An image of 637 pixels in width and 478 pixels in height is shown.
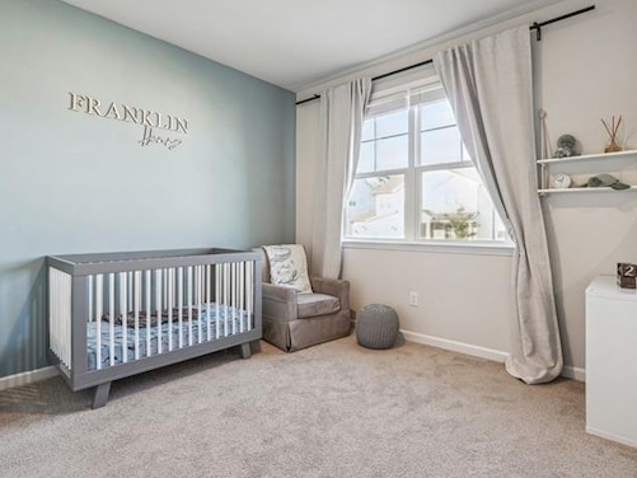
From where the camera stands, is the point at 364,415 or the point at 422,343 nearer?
the point at 364,415

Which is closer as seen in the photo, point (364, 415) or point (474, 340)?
point (364, 415)

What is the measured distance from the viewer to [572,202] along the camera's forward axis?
2480mm

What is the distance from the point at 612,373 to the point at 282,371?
1.86 meters

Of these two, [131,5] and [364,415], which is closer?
[364,415]

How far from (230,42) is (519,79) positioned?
88.0 inches

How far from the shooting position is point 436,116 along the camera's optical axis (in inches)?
125

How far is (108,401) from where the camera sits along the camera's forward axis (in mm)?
2141

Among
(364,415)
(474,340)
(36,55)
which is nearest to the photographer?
(364,415)

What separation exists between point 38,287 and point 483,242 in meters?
3.19

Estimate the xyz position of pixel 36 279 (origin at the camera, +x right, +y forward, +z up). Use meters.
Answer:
(-1.86, 2.43, -0.26)

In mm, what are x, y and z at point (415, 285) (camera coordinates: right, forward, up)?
(844, 3277, -406)

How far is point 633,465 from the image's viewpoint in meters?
1.61

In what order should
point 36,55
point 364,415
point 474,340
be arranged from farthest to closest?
point 474,340
point 36,55
point 364,415

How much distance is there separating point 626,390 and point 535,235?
107 cm

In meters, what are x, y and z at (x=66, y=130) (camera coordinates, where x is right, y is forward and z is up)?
(-1.73, 2.54, 0.75)

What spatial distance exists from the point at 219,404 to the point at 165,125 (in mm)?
2233

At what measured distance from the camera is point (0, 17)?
2.27m

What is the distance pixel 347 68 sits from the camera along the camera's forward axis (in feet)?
11.7

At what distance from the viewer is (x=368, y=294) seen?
142 inches

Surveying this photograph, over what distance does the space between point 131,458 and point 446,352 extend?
232cm

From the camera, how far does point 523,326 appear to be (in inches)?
100

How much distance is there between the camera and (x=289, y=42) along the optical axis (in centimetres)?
309
